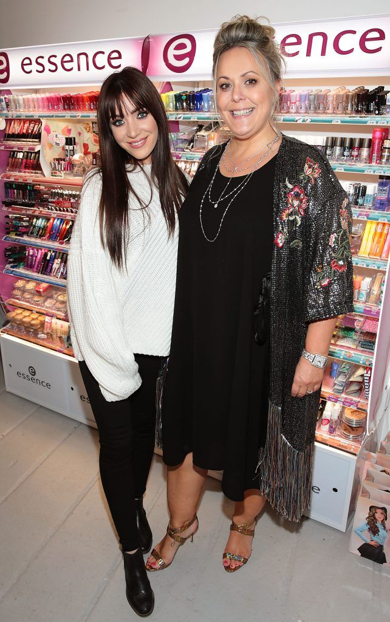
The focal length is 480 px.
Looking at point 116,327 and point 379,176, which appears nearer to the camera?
point 116,327

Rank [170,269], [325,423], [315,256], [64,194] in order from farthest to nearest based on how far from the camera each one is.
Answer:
[64,194], [325,423], [170,269], [315,256]

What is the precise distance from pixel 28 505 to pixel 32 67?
222 cm

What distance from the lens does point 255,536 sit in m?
2.27

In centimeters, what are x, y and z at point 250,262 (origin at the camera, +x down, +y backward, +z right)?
(-14, -143, 16)

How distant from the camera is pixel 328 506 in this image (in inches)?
89.6

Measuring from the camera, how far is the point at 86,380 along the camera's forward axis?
1.70 m

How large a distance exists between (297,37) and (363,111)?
14.2 inches

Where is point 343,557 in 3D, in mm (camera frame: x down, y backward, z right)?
(1106, -2168, 667)

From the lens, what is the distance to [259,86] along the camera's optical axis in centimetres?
135

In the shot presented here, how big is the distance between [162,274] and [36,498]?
1.50 m

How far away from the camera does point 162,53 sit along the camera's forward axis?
204 centimetres

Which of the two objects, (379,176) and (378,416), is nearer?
(379,176)

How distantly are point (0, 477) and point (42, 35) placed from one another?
2872 mm

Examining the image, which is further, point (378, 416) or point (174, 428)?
point (378, 416)

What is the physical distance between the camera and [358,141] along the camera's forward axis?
1896mm

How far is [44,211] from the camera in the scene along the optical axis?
2.87 m

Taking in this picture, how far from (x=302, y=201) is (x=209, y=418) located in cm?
83

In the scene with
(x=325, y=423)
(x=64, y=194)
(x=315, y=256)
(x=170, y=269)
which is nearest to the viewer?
(x=315, y=256)

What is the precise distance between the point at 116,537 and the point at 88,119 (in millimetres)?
2295

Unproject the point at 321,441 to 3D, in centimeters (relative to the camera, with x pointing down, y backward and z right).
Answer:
(60, -222, 58)

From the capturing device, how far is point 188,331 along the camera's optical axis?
1672 mm

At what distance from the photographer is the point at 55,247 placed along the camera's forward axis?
2.89 metres
